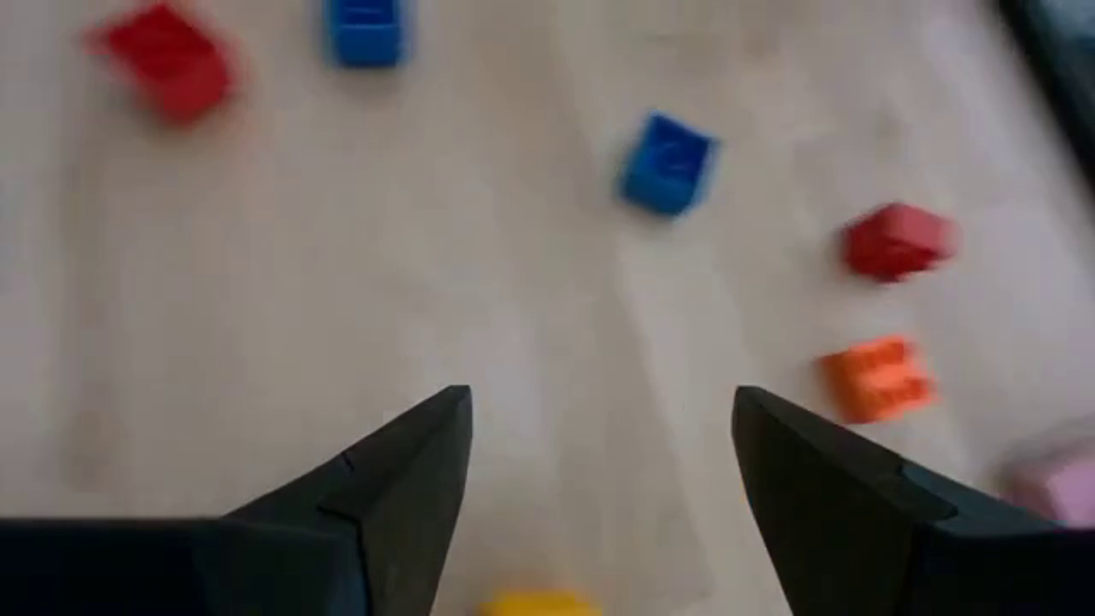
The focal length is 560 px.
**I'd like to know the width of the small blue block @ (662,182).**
3.2 centimeters

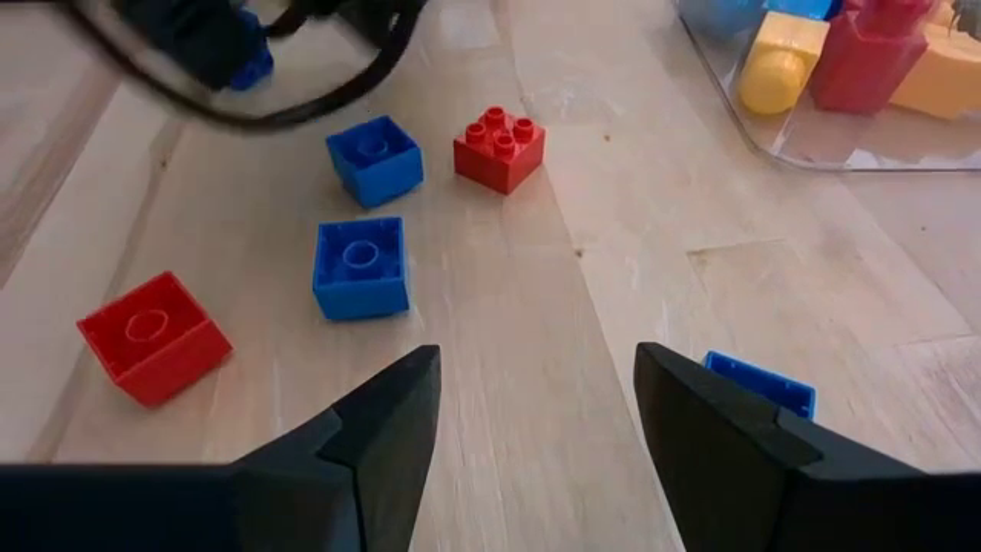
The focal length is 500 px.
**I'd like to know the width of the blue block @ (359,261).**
3.2 centimeters

